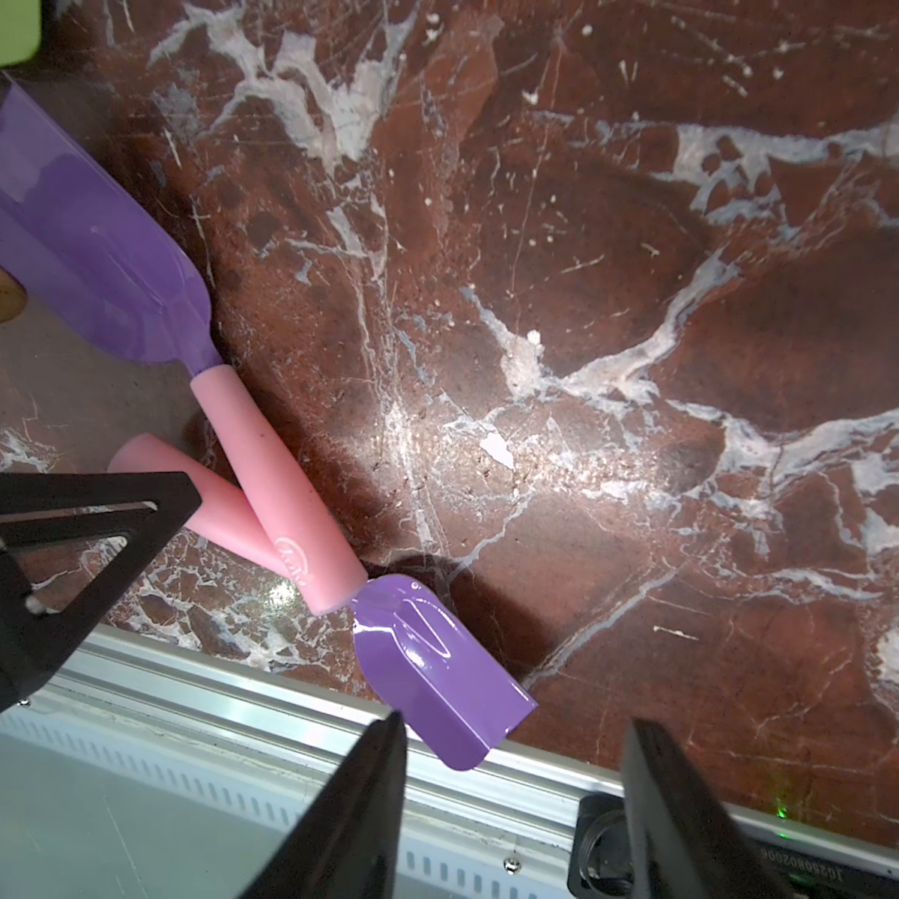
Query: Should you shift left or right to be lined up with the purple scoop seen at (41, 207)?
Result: Left.
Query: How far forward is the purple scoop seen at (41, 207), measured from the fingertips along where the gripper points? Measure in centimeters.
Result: Around 14.1 centimeters.
